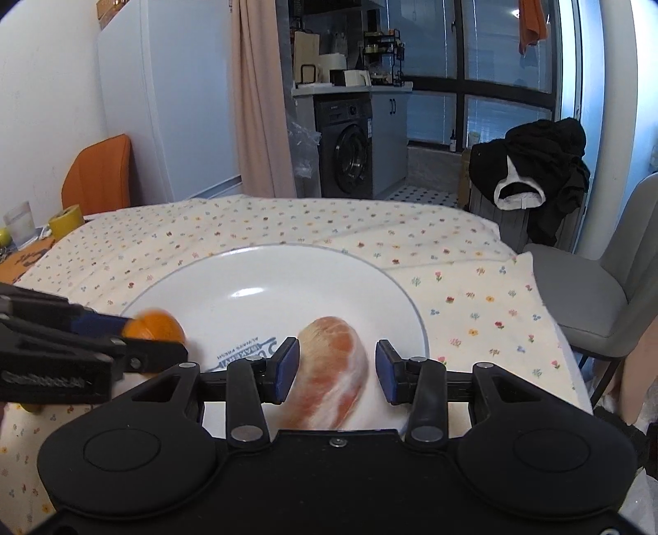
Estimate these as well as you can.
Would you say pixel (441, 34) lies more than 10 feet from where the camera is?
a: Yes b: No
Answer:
b
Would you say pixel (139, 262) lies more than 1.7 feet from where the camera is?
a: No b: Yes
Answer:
a
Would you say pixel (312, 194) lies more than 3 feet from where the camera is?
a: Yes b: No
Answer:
a
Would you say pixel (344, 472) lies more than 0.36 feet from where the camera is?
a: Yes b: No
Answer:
b
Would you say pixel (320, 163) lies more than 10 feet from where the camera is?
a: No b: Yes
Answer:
a
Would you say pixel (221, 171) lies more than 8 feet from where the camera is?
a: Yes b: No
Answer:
b
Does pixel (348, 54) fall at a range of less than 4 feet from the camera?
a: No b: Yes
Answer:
a
